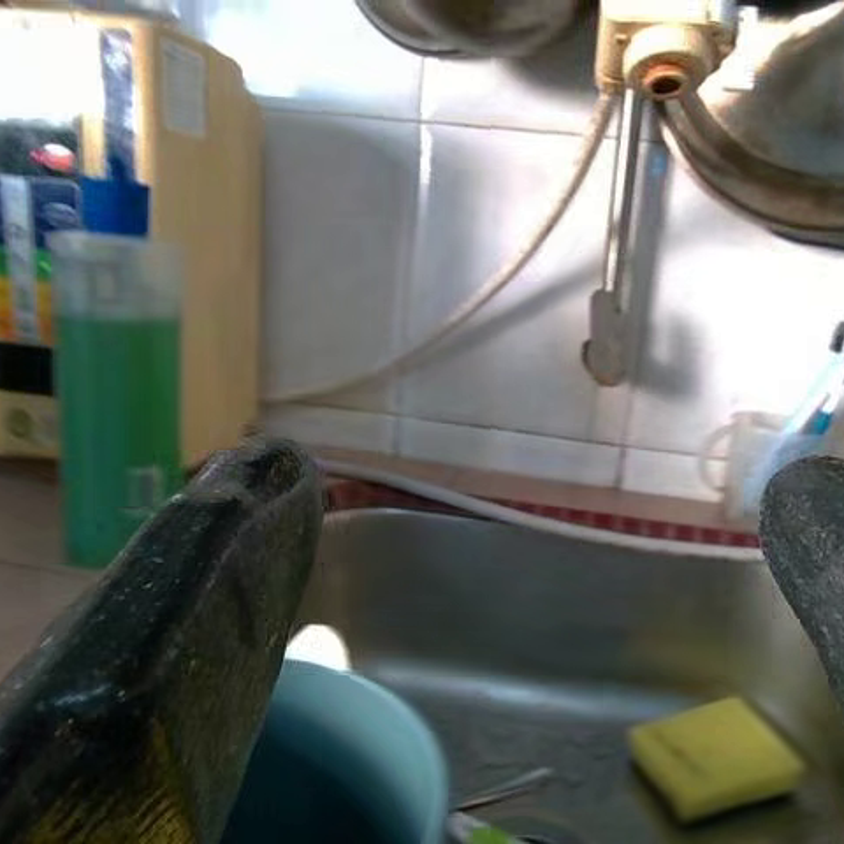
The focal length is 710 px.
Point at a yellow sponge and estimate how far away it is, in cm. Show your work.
Pixel: (714, 760)
Opposite edges: (702, 708), (732, 807)
Size in pixels = √((732 − 702)² + (807 − 708)²) = 103 px
Real size ≈ 6.8 cm
Distance = focal length × real size ÷ size in pixels = 710 × 6.8 ÷ 103 = 46.9 cm
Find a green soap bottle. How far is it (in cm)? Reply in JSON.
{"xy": [116, 285], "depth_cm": 34.0}
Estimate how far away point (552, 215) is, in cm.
48.2
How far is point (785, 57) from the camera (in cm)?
44.8
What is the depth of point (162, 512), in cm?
7.4
